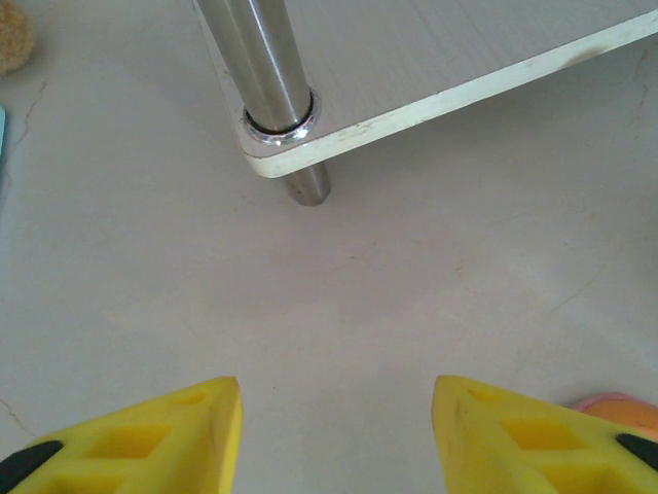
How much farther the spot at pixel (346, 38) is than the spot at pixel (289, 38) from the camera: 0.04 meters.
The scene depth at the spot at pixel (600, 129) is 0.21 meters.
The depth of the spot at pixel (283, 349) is 0.19 meters.
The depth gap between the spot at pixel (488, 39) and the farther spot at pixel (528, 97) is 0.06 meters.
